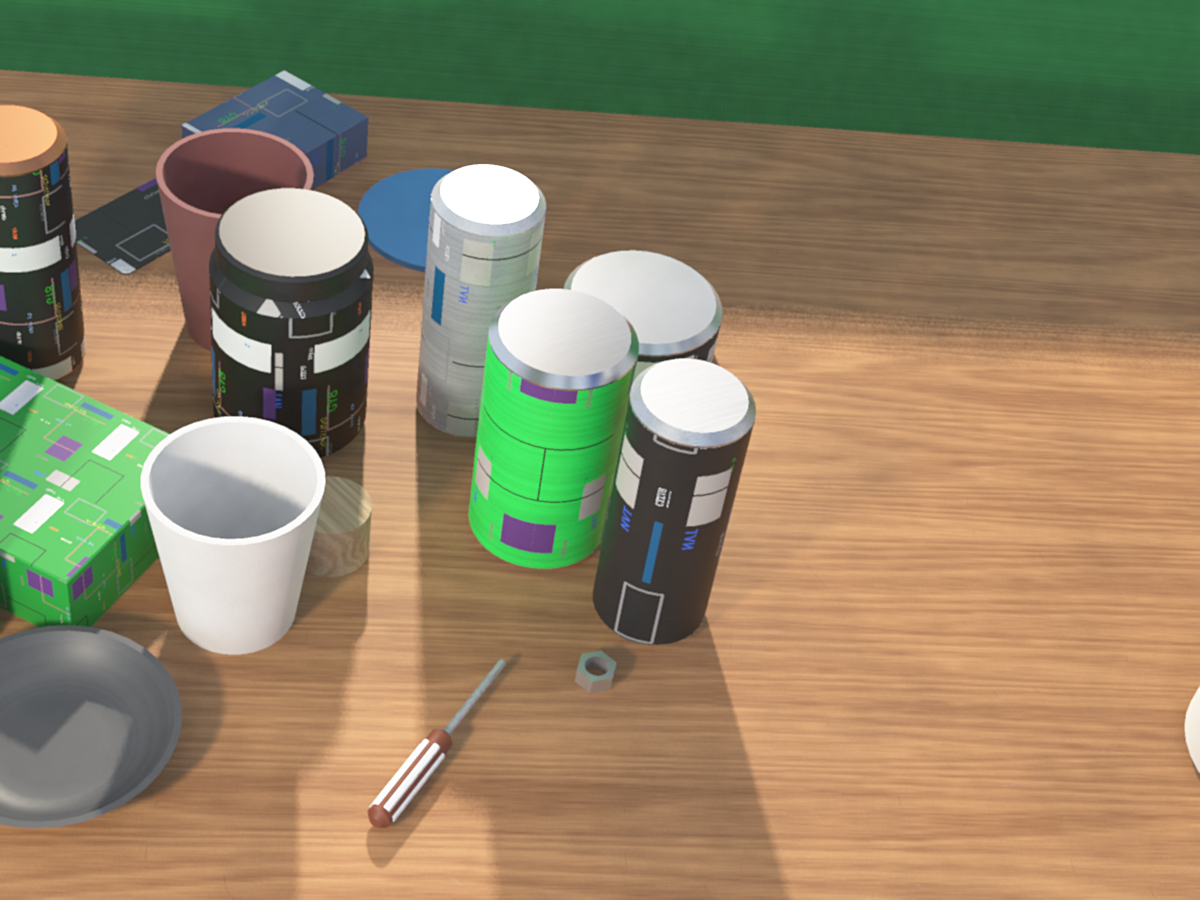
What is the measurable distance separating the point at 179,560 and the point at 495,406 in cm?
15.0

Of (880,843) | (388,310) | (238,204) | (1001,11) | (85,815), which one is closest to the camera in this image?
(85,815)

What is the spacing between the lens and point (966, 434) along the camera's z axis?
0.951 meters

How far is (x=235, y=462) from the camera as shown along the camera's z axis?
0.782 meters

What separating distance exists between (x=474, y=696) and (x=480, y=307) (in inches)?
7.24

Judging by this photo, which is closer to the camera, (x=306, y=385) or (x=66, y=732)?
(x=66, y=732)

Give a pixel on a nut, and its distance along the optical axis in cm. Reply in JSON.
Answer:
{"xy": [595, 663], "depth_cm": 80.2}

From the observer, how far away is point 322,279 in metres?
0.796

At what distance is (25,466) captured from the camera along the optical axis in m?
0.792

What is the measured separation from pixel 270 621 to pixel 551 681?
0.413ft

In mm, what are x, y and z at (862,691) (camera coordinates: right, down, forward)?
(119, 110, 814)

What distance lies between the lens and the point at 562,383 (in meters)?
0.759

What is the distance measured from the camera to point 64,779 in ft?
2.370

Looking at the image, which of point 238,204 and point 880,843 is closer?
point 880,843

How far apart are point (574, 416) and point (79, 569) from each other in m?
0.218

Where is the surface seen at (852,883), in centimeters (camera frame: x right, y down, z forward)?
(10.4, 17.9, 74.0)

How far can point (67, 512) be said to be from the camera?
0.776m

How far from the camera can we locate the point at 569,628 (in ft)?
2.687

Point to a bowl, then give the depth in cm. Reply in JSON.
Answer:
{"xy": [80, 724], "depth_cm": 74.3}
